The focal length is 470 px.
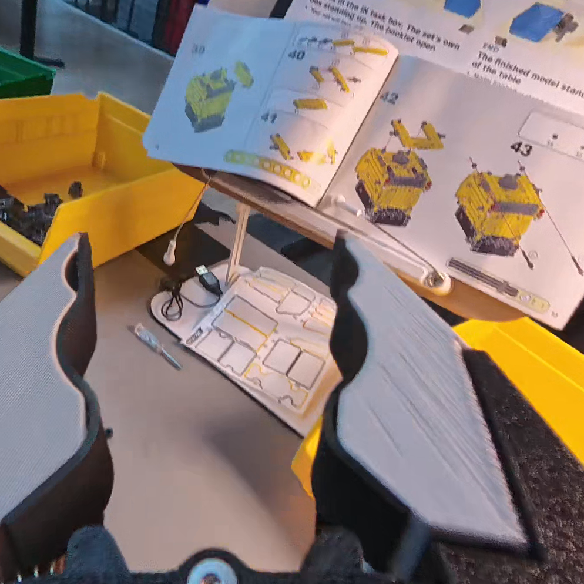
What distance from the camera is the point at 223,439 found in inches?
14.79

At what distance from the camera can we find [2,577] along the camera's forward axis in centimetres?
5.6

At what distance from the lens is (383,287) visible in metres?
0.112

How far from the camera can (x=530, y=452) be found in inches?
3.07

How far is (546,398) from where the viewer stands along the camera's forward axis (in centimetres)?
50.8

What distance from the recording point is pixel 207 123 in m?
0.369

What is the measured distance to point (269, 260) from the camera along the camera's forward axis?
0.635 m

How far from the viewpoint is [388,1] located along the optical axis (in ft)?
1.201

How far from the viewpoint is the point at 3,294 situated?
0.401 meters
